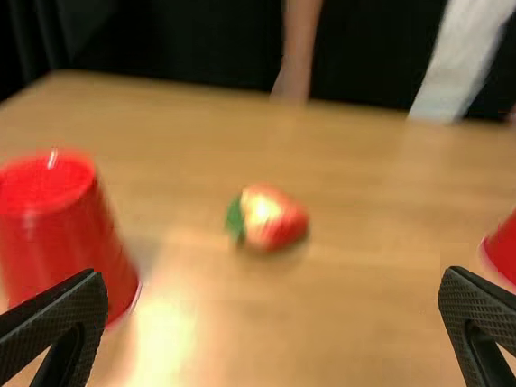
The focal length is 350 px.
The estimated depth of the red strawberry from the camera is 31.0cm.
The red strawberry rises 5.0cm from the work surface.
